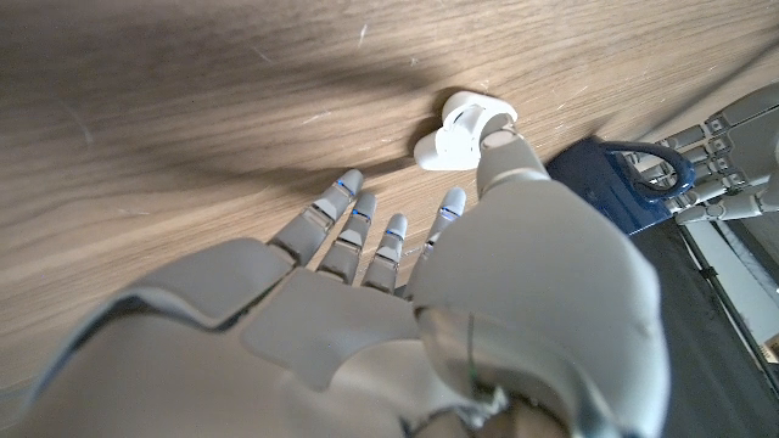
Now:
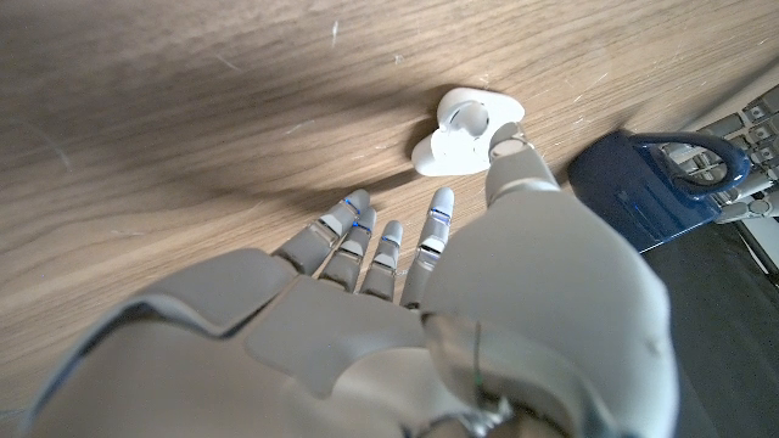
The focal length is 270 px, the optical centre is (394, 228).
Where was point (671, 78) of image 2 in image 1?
[637, 94]
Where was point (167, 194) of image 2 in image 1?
[179, 175]
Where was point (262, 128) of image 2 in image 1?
[281, 117]
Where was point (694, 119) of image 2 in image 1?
[652, 130]
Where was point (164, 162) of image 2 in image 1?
[183, 144]
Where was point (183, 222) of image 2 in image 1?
[190, 203]
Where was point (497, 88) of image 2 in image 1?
[494, 93]
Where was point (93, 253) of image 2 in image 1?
[94, 231]
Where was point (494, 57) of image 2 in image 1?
[496, 66]
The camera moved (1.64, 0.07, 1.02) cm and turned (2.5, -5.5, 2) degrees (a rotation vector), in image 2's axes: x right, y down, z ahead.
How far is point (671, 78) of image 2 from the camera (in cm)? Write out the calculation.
Same point in image 1: (637, 94)
Lens distortion: small, but non-square pixels can throw off triangulation
Estimated depth ~ 19.8 cm
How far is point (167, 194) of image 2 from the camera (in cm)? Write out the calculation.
Same point in image 1: (179, 175)
Lens distortion: small
With the camera's turn undone = (179, 175) rotated by (-2.5, 5.5, -2) degrees = (218, 197)
Shift in x = 218 - 167 = 51 px
Pixels from centre = 218 - 394 = -176 px
Depth = (focal length * move right - pixels from centre * move ahead) / shift = (270 * 1.64 - (-176) * 1.02) / 51 = (442.8 - (-179.52)) / 51 = 622.32 / 51 = 12.2 cm
